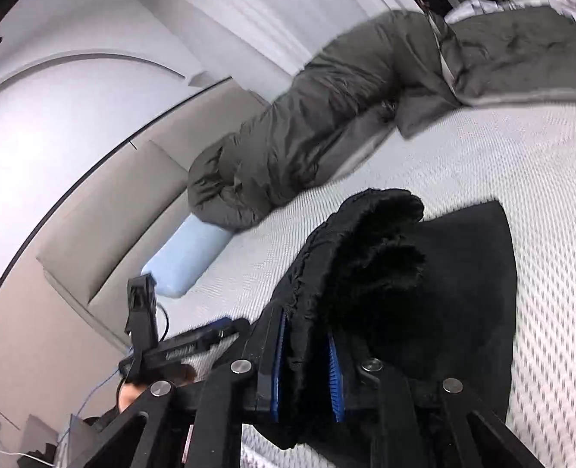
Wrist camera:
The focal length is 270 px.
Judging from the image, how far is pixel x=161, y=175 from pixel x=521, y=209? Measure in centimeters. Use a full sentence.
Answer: The 3D distance between pixel x=161, y=175 and pixel x=521, y=209 comes to 152.8 centimetres.
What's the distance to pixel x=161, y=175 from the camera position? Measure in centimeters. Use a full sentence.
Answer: Along the camera's viewing axis, pixel x=161, y=175 is 136.9 centimetres out.
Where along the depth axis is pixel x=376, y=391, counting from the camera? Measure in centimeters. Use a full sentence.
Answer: Relative to the camera, pixel x=376, y=391 sits at a depth of 6.4 centimetres.
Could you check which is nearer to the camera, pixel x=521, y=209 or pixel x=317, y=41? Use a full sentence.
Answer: Out of pixel x=521, y=209 and pixel x=317, y=41, closest to the camera is pixel x=521, y=209.
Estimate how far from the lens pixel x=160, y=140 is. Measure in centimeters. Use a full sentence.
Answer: Relative to the camera, pixel x=160, y=140 sits at a depth of 140.0 centimetres.
